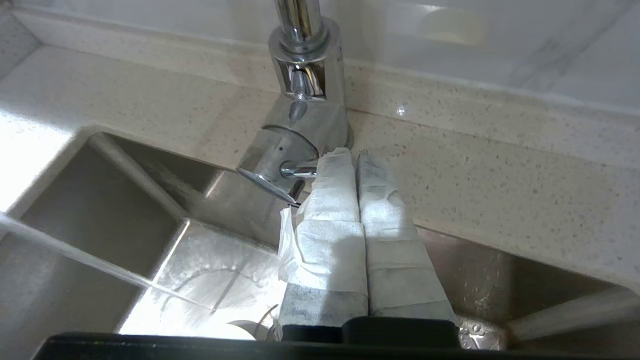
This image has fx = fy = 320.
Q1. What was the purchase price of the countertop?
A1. The purchase price of the countertop cannot be determined from the photo.

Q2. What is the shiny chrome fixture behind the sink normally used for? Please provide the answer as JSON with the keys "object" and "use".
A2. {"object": "faucet", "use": "dispensing water and controlling its flow"}

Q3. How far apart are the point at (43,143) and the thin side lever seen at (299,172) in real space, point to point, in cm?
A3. roughly 32.3 cm

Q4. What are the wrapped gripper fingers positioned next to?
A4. The wrapped gripper fingers are next to the handle of the chrome faucet.

